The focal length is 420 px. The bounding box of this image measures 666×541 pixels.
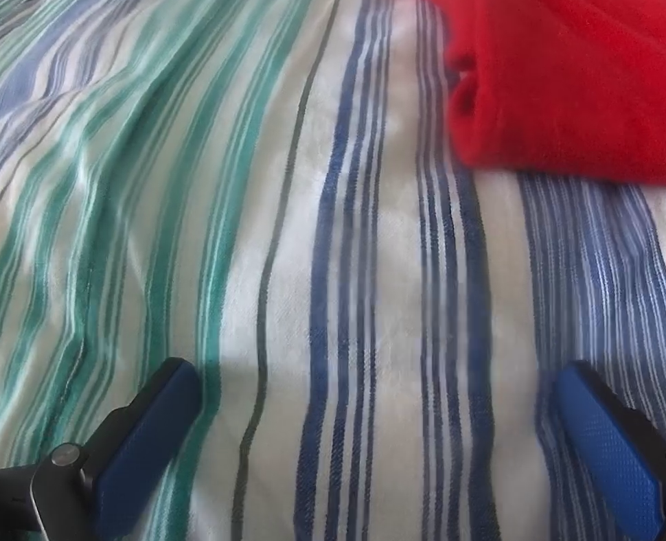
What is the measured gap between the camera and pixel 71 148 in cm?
13.9

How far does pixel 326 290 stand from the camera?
0.328ft

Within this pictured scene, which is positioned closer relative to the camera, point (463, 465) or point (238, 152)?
point (463, 465)

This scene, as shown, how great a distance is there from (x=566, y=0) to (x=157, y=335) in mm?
207

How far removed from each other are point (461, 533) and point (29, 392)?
11.2 centimetres

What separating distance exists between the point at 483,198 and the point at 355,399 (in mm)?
64

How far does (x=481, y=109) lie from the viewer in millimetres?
115

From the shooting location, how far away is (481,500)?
2.83 inches

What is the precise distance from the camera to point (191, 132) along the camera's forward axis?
0.14m

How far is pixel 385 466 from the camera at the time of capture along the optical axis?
0.255ft

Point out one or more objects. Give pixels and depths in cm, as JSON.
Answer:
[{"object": "red knitted sweater", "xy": [650, 64], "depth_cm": 12.1}, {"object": "striped bedspread", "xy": [245, 174], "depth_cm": 12.3}]

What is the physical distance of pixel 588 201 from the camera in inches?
4.17

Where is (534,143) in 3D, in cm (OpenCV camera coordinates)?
(6.0, -3.8, 11.2)

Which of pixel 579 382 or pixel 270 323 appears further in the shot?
pixel 270 323

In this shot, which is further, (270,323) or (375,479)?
(270,323)

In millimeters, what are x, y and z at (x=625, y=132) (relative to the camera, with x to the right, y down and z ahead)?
(96, -45, 110)

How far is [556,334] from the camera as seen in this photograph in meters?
0.09

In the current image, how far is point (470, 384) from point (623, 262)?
0.06 m
